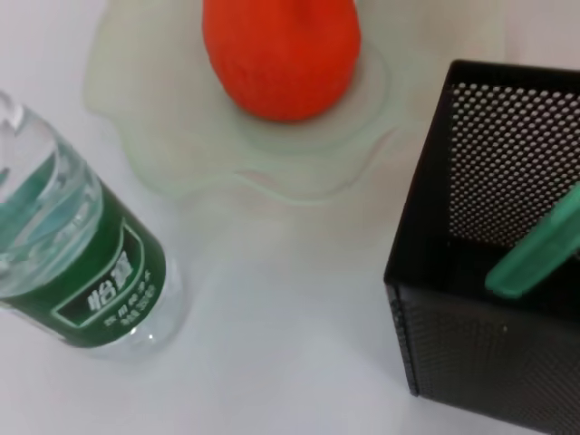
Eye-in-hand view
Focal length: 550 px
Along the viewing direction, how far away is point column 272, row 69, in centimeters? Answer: Somewhere near 26.9 centimeters.
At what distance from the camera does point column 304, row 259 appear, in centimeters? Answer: That's 26.3 centimeters.
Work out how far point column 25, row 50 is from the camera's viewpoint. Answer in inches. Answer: The depth is 16.0 inches.
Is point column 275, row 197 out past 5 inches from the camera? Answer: Yes.
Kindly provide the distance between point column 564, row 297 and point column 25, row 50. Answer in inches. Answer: Around 15.3 inches.
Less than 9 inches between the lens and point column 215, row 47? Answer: No.
